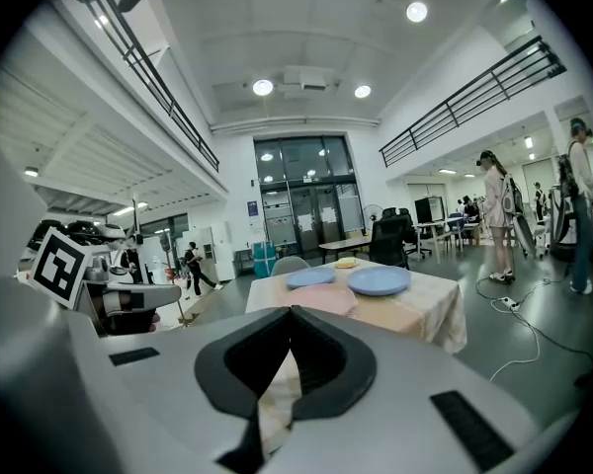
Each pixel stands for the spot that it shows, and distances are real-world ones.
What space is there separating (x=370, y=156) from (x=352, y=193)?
1662 millimetres

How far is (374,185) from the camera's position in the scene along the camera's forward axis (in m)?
4.944

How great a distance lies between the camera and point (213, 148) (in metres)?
4.059

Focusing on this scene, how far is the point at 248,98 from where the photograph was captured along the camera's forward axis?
350.5 centimetres

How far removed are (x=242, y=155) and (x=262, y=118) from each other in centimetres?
143.3

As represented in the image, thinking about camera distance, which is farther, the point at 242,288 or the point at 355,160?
the point at 355,160

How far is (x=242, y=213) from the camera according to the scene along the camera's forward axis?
4.287 metres

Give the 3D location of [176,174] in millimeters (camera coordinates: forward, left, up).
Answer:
(2252, 2282, 1191)

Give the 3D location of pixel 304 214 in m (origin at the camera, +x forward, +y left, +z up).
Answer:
(4.857, -0.277, 0.728)

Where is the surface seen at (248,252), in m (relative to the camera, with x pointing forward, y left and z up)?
(4.262, 1.405, -0.454)

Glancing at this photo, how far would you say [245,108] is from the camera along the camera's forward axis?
3893 mm

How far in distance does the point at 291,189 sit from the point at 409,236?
3.659 metres

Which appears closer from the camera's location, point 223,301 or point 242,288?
point 223,301

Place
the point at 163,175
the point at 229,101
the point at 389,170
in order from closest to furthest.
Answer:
the point at 163,175
the point at 229,101
the point at 389,170

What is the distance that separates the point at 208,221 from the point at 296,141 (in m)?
4.123

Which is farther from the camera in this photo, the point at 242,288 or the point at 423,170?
the point at 423,170

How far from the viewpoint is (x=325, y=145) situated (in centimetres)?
510.7

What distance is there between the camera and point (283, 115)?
13.678ft

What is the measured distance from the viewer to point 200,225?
4060 millimetres

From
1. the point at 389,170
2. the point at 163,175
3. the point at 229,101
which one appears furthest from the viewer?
the point at 389,170

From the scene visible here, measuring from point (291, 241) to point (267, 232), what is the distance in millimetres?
801

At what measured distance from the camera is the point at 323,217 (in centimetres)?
495.0

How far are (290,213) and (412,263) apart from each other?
3591 mm
